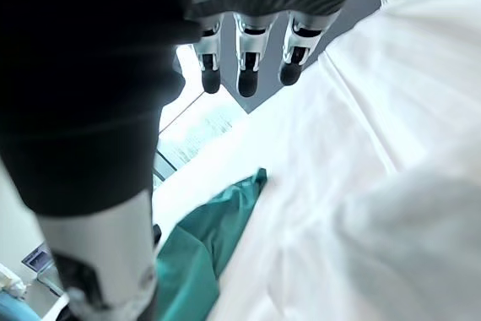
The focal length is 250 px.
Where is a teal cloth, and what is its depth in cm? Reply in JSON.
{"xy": [197, 251], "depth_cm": 37.1}
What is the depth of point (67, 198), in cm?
6.2
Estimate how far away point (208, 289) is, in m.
0.33
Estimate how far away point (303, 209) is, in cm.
35.2
